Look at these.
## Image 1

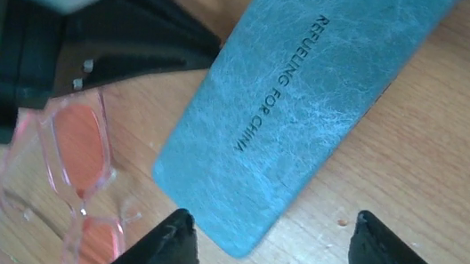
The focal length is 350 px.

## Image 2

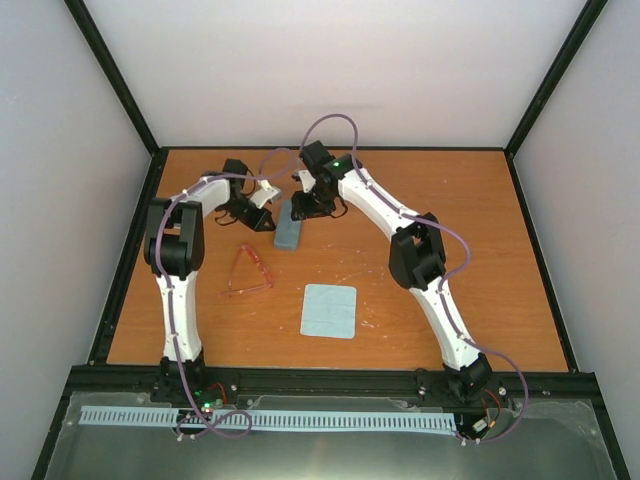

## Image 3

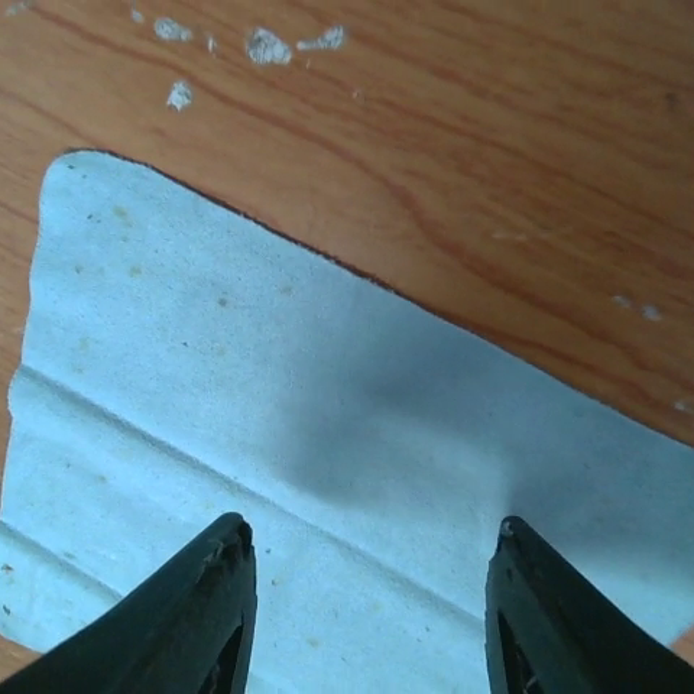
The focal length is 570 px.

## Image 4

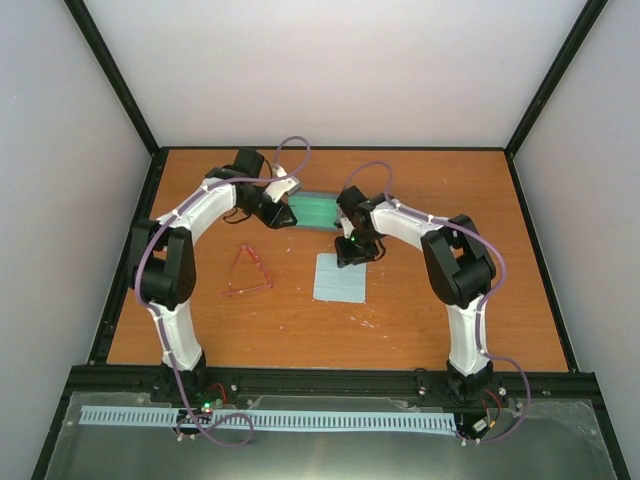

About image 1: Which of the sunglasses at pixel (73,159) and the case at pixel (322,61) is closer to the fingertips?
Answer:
the case
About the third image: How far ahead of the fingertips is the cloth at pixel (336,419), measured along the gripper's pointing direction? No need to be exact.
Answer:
~14 mm
